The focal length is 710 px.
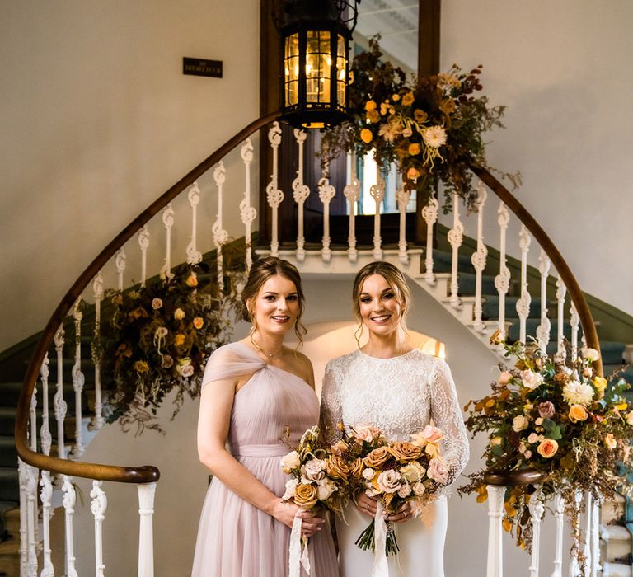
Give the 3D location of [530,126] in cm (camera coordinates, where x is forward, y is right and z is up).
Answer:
(552, 166, 126)

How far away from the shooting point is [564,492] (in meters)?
2.90

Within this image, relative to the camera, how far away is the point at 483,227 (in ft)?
18.4

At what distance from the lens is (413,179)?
4223 millimetres

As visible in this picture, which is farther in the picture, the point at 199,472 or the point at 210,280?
the point at 199,472

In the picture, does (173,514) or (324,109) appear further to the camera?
(173,514)

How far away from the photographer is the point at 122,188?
5605mm

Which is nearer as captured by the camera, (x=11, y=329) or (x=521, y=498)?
(x=521, y=498)

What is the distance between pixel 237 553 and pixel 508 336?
2.53 metres

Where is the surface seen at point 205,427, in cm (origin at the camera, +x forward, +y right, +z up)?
(252, -39, -49)

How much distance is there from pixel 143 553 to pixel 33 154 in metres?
3.86

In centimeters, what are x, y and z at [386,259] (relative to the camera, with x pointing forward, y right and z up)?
(463, 45, 19)

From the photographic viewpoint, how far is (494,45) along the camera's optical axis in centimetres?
561

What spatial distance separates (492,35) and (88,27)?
10.4 feet

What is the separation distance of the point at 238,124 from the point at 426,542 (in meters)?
4.16

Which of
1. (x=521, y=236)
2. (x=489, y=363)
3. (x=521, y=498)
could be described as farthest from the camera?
(x=489, y=363)

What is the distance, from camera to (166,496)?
205 inches

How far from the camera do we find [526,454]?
299 centimetres

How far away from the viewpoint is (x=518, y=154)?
555cm

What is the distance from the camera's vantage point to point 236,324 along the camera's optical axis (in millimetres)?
5027

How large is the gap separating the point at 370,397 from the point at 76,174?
377 centimetres

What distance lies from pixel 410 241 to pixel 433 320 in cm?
76

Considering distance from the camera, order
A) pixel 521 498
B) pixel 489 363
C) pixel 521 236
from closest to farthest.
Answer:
pixel 521 498 < pixel 521 236 < pixel 489 363
